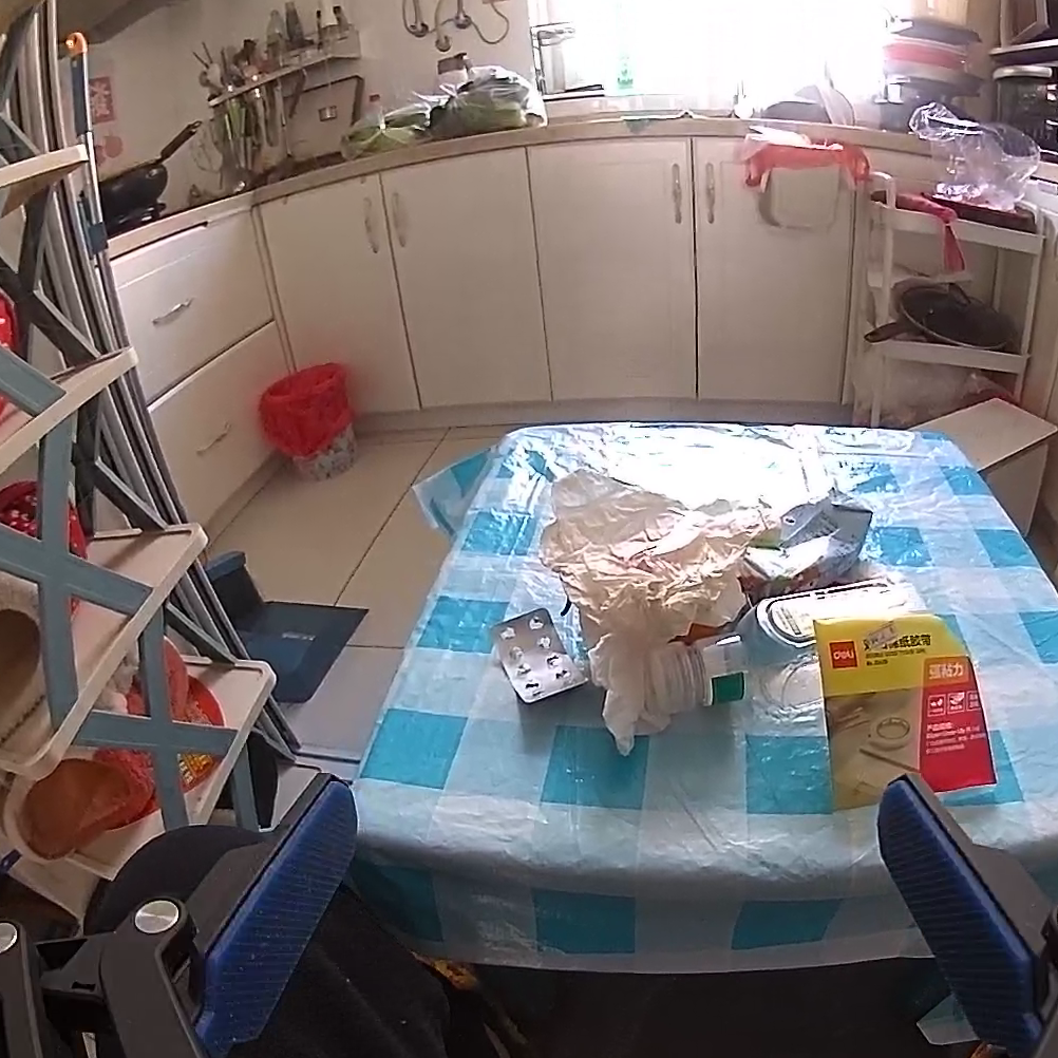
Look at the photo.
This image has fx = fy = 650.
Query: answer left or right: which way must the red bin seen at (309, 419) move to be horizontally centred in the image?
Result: right
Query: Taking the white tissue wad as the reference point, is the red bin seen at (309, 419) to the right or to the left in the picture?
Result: left
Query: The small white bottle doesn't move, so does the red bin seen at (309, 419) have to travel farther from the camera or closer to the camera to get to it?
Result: closer
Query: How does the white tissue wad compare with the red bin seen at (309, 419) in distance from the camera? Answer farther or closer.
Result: closer
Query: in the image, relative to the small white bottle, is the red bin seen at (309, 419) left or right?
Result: left
